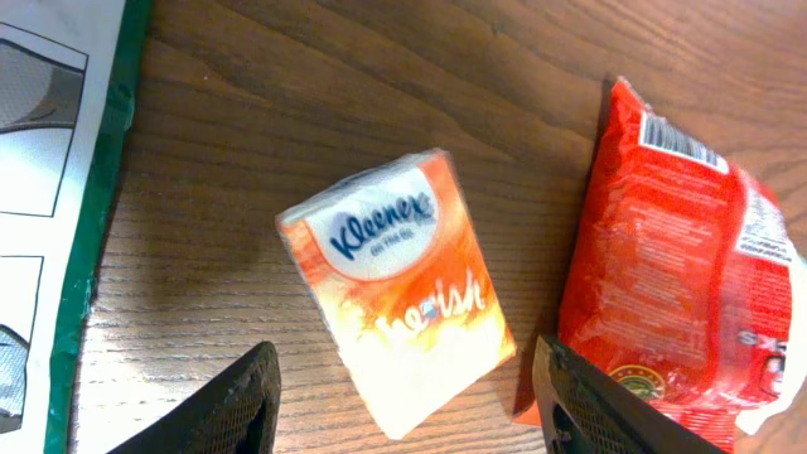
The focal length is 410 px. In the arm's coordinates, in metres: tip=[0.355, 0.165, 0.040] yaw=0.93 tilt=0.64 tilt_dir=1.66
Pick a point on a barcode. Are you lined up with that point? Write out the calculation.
Barcode: at (662, 138)
Going straight down, the gripper lands at: (362, 349)
Gap right in the picture: about 0.144 m
Gap up in the picture: about 0.073 m
Picture right, in the arm's axes = (cos(yaw), sin(yaw)) = (cos(0.93), sin(0.93)) = (0.598, 0.802)
Picture up, in the arm's axes = (-sin(yaw), cos(yaw)) = (-0.802, 0.598)
Move = gap right * picture right + gap up * picture up = 0.144 * (0.598, 0.802) + 0.073 * (-0.802, 0.598) = (0.028, 0.159) m
New position = tip + move = (0.355, 0.165) + (0.028, 0.159) = (0.383, 0.324) m
Distance to move = sqrt(0.028^2 + 0.159^2) = 0.161 m
Lined up (within 0.02 m)? 0.161 >= 0.02, so no
